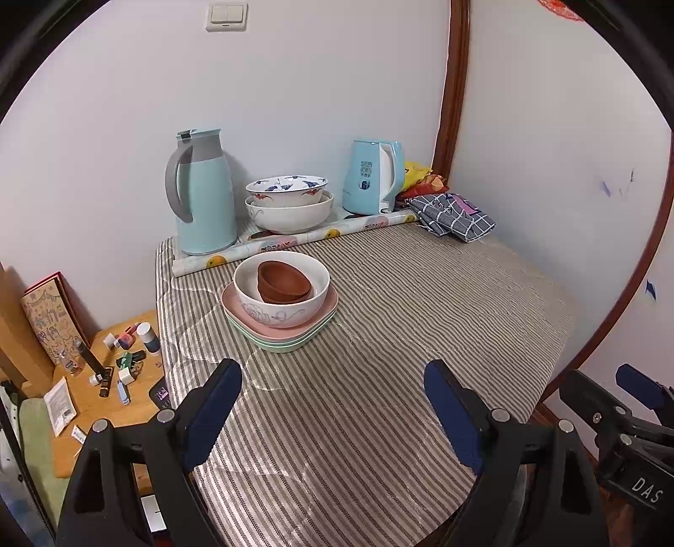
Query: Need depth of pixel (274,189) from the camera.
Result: 593 millimeters
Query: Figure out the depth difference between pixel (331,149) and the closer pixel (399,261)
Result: 118 millimeters
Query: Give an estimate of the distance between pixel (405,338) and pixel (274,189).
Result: 469 millimeters
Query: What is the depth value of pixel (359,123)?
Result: 625 millimeters
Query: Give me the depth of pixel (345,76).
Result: 506 millimeters
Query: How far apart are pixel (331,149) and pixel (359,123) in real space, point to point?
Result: 121 millimeters
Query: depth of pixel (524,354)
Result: 344 millimeters
